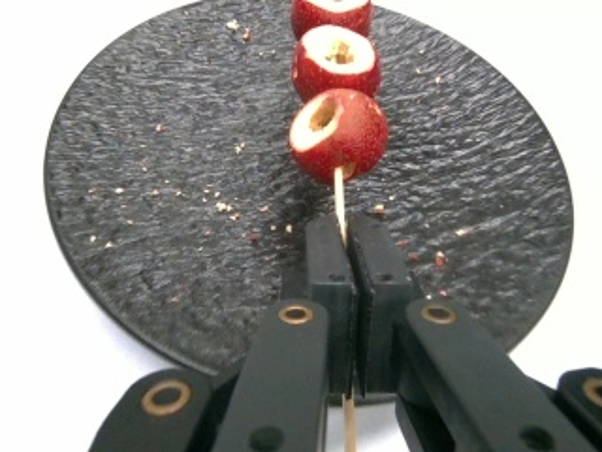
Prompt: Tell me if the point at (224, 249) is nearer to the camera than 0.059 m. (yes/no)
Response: no

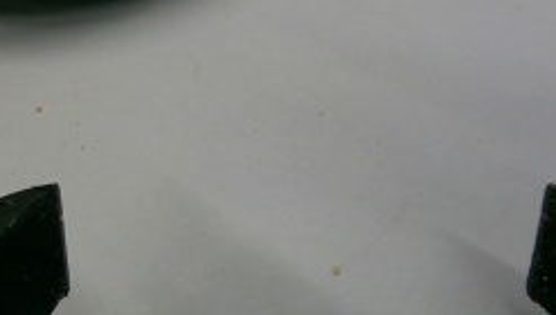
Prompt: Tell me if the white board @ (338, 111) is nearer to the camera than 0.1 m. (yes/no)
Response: no

